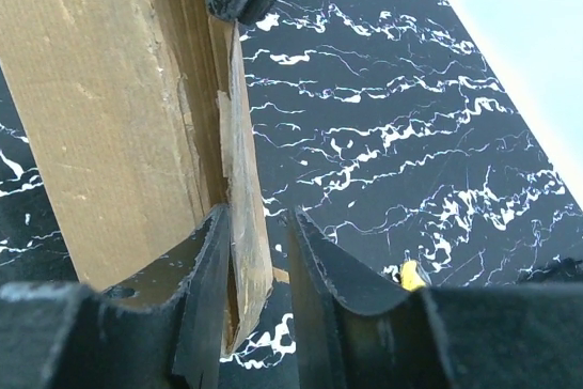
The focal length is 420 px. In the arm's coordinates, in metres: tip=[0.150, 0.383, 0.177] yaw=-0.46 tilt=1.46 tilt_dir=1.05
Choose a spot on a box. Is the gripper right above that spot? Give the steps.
Box: at (121, 67)
Going straight down, the gripper lands at: (153, 313)
Error right in the picture ≈ -0.055 m
Error up in the picture ≈ 0.042 m
Picture right, in the arm's axes = (cos(yaw), sin(yaw)) = (cos(-0.46), sin(-0.46)) = (0.896, -0.444)
Picture up, in the arm's axes = (-sin(yaw), cos(yaw)) = (0.444, 0.896)
Move = error right × picture right + error up × picture up = -0.055 × (0.896, -0.444) + 0.042 × (0.444, 0.896) = (-0.031, 0.062) m
Target = tip + move = (0.150, 0.383) + (-0.031, 0.062) = (0.119, 0.445) m
Length of the move = √((-0.031)² + 0.062²) = 0.069 m
Lined up (within 0.02 m)? 0.069 ≥ 0.02, so no
